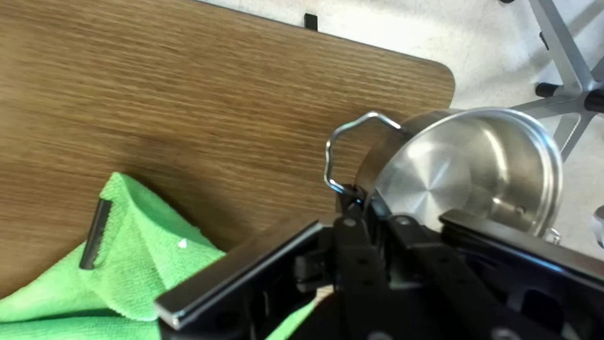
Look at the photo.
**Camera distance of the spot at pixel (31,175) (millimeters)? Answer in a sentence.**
I'd say 205 millimetres.

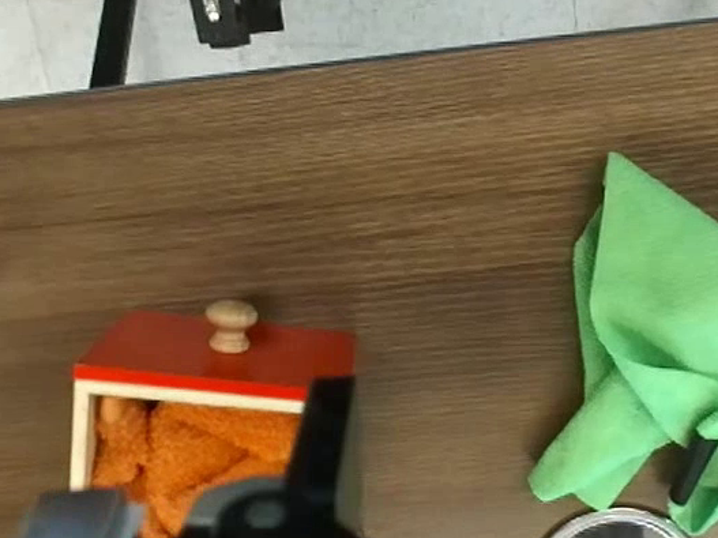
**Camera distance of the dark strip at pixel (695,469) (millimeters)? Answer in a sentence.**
I'd say 485 millimetres.

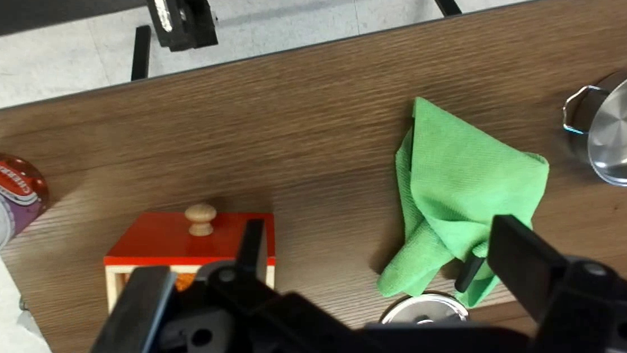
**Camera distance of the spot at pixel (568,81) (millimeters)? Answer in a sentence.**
I'd say 349 millimetres.

